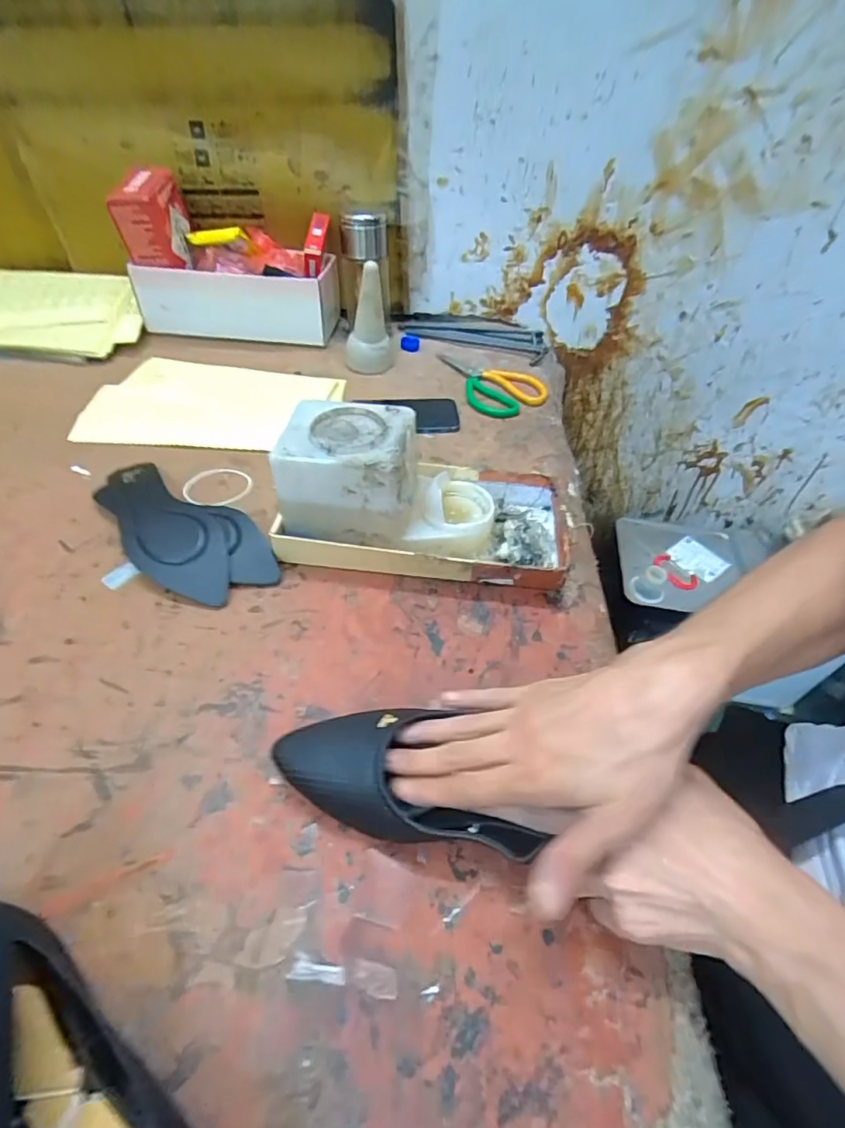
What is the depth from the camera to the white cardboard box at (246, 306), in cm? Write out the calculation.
Edge pixels: (139, 309), (339, 301)
Actual size across the view: about 30.1 cm
Apparent size = sqrt((339 - 139)^2 + (309 - 301)^2) = 200 px
Focal length: about 530 px
Depth = focal length * actual size / apparent size = 530 * 30.1 / 200 = 79.8 cm
